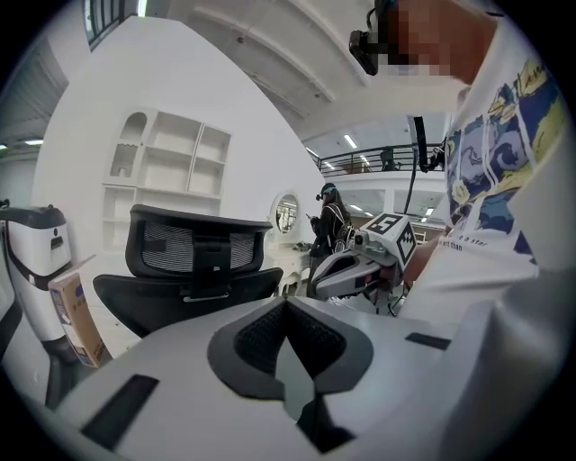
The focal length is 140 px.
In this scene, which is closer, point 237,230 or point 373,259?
point 373,259

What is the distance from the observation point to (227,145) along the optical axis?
45.31 inches

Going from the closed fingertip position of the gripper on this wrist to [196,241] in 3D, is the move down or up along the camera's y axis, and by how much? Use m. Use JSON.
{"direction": "up", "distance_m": 0.036}

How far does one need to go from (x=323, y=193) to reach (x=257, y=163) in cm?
88.9

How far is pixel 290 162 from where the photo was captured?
75.34 inches

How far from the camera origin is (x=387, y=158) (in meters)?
3.39

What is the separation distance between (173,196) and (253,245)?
1.19 meters

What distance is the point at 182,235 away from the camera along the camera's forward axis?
20.2cm

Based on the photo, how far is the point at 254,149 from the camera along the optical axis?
4.848 ft

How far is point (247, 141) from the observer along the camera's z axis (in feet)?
4.58

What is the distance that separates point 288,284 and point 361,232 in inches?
65.89

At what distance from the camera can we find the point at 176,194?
99.3 centimetres

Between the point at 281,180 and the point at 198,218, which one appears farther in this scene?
the point at 281,180

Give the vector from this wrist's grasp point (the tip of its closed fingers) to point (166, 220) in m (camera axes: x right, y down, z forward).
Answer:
(-0.186, -0.068, 0.053)

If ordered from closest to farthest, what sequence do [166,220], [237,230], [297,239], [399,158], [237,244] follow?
1. [166,220]
2. [237,230]
3. [237,244]
4. [297,239]
5. [399,158]

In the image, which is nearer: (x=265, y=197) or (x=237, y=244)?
(x=237, y=244)

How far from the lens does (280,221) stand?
6.334 ft

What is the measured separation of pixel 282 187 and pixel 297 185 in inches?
12.89

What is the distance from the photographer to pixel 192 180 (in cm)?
109.4

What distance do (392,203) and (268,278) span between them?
4175mm

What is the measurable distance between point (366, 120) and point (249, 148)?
13.765ft

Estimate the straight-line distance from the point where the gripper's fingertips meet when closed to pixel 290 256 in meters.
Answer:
1.49

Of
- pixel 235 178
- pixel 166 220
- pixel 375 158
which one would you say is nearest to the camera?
pixel 166 220

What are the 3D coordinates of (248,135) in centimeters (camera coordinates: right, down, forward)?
(-45.3, -112.6, 138.9)

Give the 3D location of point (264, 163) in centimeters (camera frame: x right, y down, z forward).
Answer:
(-29.0, -84.8, 160.6)

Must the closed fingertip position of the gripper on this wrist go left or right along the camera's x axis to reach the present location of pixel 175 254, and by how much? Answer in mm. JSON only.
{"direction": "left", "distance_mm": 216}

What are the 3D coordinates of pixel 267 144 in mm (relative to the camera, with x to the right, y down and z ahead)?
(-252, -1122, 1593)
